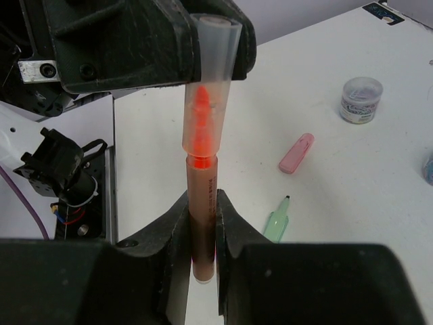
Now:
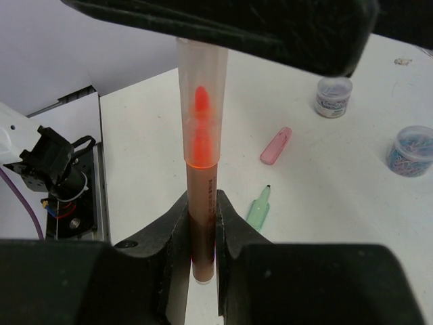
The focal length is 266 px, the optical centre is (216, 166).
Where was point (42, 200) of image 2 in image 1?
[51, 205]
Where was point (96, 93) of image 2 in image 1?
[110, 96]
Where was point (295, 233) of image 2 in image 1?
hidden
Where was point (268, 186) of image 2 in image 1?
[288, 197]
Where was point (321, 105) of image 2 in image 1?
[347, 110]
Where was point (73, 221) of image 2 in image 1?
[81, 228]
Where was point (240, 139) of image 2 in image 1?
[257, 145]
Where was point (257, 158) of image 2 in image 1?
[275, 166]
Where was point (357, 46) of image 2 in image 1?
moved
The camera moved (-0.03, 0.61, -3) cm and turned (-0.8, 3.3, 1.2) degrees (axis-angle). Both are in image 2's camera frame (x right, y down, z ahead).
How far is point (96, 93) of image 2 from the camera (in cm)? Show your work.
Same point in image 1: (110, 96)
Lens distortion: small
Without the rotation = (110, 96) rotated by (0.8, -3.3, -1.2) degrees = (90, 93)
Shift in x = 90 - 96 = -6 px, too small to triangulate
Depth ≈ 68.7 cm
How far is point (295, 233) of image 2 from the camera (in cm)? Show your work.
Same point in image 1: hidden, so can't triangulate
Depth ≈ 38.9 cm
